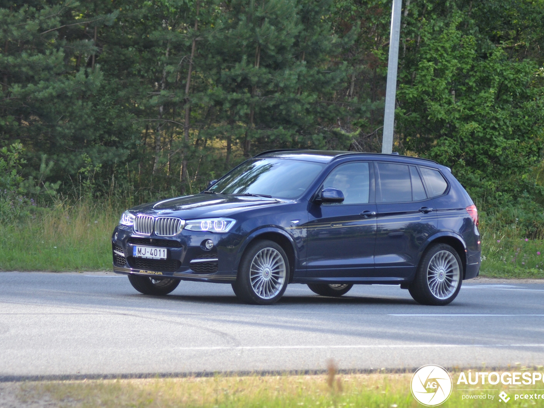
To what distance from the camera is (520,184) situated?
5886cm

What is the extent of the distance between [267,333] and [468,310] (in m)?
6.19

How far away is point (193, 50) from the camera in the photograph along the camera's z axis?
5389 centimetres

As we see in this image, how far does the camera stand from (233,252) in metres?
17.9

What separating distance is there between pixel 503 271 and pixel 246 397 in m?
25.0

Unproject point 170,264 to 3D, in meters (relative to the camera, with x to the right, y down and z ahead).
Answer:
(-1.16, 0.69, 18.24)

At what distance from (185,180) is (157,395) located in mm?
43220

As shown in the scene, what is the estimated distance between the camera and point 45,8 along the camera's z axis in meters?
48.6

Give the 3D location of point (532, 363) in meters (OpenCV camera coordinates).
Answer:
(2.10, 1.28, 13.00)

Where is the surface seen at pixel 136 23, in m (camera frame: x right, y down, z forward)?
(-5.15, -6.85, 61.08)

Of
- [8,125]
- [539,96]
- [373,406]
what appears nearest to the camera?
[373,406]

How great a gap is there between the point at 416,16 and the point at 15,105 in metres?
15.9

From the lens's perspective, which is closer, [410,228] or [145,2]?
[410,228]

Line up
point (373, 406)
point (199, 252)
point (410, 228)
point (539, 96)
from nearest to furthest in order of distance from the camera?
1. point (373, 406)
2. point (199, 252)
3. point (410, 228)
4. point (539, 96)

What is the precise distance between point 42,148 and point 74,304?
108 feet

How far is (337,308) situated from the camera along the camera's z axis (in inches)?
780

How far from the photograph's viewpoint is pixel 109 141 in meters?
56.4

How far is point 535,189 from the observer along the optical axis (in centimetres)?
5946

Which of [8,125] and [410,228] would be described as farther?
[8,125]

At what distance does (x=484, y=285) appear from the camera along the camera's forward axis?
29112 mm

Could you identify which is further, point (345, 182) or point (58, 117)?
point (58, 117)

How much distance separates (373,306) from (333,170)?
184cm

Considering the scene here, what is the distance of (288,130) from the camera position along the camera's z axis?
2034 inches
